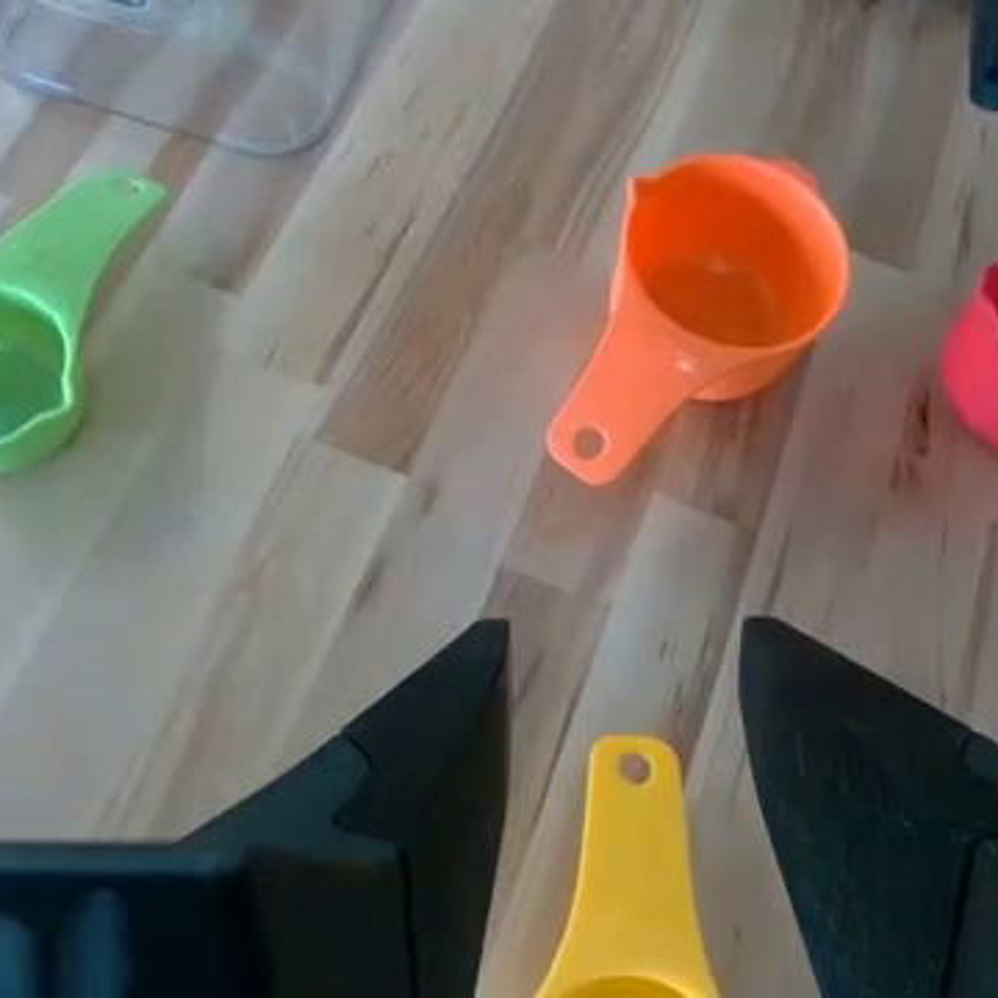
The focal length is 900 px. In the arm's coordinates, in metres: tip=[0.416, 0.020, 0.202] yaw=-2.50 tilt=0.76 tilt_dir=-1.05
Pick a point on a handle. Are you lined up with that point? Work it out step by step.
Handle: at (633, 941)
Going straight down, the gripper lands at: (516, 808)
Error right in the picture ≈ 0.031 m
Error up in the picture ≈ -0.038 m
Picture right, in the arm's axes = (cos(yaw), sin(yaw)) = (cos(-2.50), sin(-2.50)) = (-0.801, -0.598)
Picture up, in the arm's axes = (-sin(yaw), cos(yaw)) = (0.598, -0.801)
Move = error right × picture right + error up × picture up = 0.031 × (-0.801, -0.598) + (-0.038) × (0.598, -0.801) = (-0.048, 0.012) m
Goal = tip + move = (0.416, 0.020) + (-0.048, 0.012) = (0.368, 0.032) m
Length of the move = √((-0.048)² + 0.012²) = 0.049 m
Lined up (within 0.02 m)? 0.049 ≥ 0.02, so no
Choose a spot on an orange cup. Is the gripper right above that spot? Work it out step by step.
Orange cup: at (730, 286)
Going straight down, the gripper lands at: (516, 808)
Error right in the picture ≈ 0.087 m
Error up in the picture ≈ 0.210 m
Picture right, in the arm's axes = (cos(yaw), sin(yaw)) = (cos(-2.50), sin(-2.50)) = (-0.801, -0.598)
Picture up, in the arm's axes = (-sin(yaw), cos(yaw)) = (0.598, -0.801)
Move = error right × picture right + error up × picture up = 0.087 × (-0.801, -0.598) + 0.210 × (0.598, -0.801) = (0.056, -0.220) m
Goal = tip + move = (0.416, 0.020) + (0.056, -0.220) = (0.472, -0.200) m
Length of the move = √(0.056² + (-0.220)²) = 0.227 m
Lined up (within 0.02 m)? 0.227 ≥ 0.02, so no
